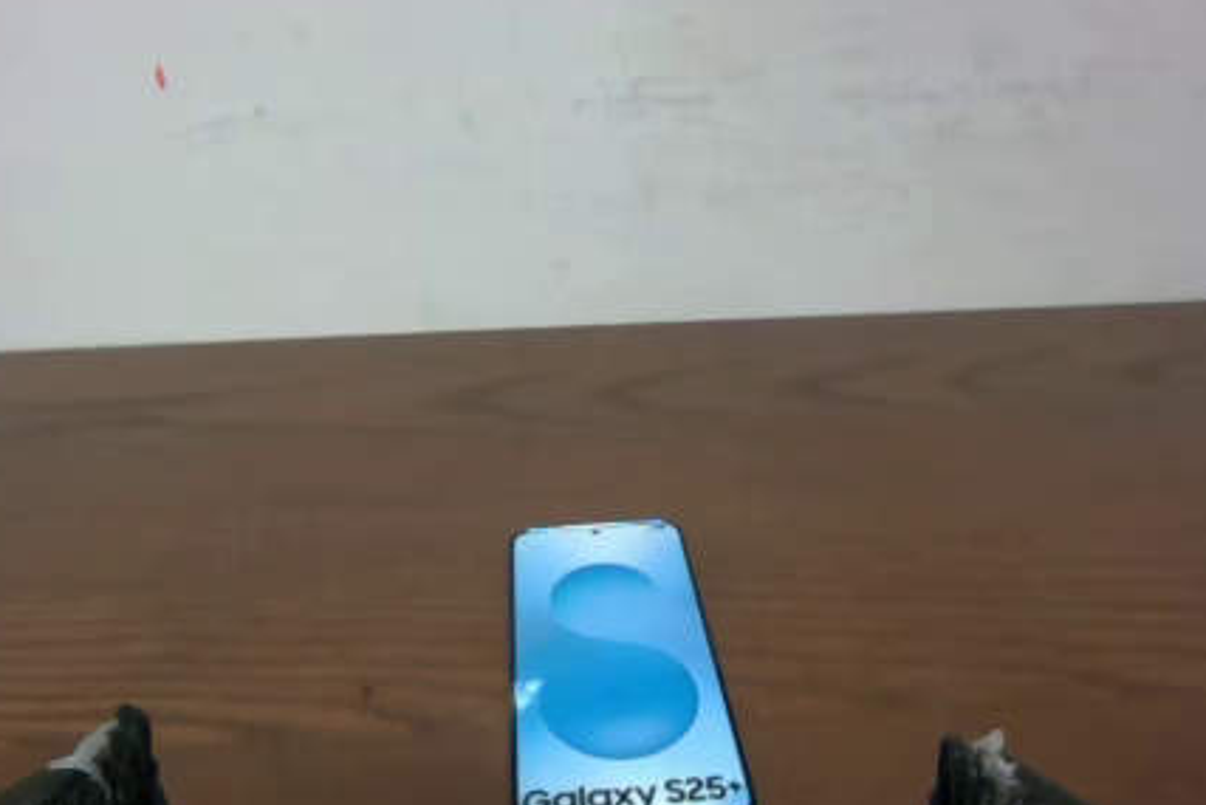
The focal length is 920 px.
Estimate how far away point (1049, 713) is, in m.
0.315
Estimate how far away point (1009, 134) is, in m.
0.564
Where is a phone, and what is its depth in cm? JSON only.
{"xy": [625, 752], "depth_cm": 29.4}
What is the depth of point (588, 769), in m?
0.289
